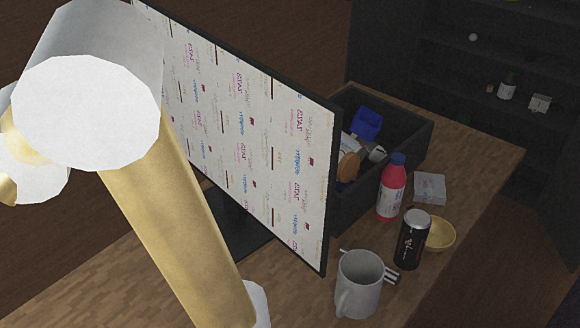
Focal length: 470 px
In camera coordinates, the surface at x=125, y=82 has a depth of 0.340 m.
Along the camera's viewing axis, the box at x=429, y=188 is 1.119 m out.
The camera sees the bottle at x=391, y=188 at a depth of 1.001 m.
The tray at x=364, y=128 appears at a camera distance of 1.151 m.
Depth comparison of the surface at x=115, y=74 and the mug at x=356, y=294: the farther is the mug at x=356, y=294.
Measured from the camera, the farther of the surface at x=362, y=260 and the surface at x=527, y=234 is the surface at x=527, y=234.
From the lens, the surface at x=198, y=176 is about 2.098 m away.
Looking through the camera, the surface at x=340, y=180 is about 1.017 m away.
